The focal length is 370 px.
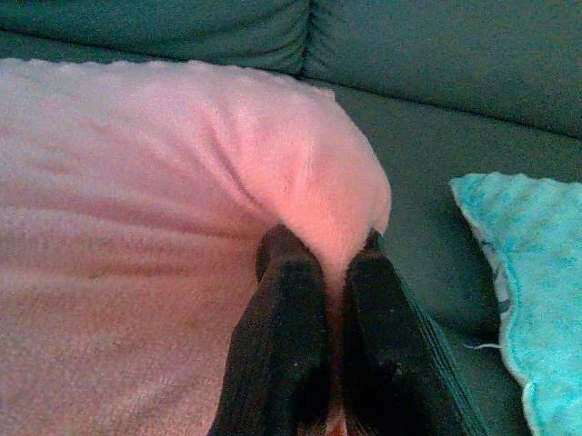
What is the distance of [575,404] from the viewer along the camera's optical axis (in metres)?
0.26

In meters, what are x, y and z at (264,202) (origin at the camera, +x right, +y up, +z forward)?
(-0.007, 0.003, 0.098)

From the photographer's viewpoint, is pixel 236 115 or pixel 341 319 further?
pixel 236 115

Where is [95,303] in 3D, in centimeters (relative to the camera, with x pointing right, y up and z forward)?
(-4.8, -2.2, 9.0)

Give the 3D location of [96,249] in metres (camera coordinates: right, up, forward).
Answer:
(-0.053, -0.010, 0.099)

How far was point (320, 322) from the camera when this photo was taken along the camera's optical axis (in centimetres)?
6.4

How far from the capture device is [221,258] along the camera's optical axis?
0.11 m

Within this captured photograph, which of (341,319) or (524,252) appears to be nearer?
(341,319)

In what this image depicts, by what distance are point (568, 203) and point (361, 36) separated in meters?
0.28

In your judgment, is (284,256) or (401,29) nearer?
(284,256)

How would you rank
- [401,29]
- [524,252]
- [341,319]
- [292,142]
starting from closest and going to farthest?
1. [341,319]
2. [292,142]
3. [524,252]
4. [401,29]

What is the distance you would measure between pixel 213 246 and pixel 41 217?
0.05 meters

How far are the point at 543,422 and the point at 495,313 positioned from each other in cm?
9.5

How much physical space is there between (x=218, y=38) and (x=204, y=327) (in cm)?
38.5

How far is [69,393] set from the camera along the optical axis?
7.7cm

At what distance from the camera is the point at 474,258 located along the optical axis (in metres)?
0.37

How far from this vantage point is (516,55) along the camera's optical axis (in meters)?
0.43

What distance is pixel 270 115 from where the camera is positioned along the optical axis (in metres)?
0.11

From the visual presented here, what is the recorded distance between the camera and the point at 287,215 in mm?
87

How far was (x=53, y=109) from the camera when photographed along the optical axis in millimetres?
132

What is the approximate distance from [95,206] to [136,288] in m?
0.03

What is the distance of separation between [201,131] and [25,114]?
2.67 inches

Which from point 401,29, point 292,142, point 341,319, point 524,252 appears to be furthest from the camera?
point 401,29
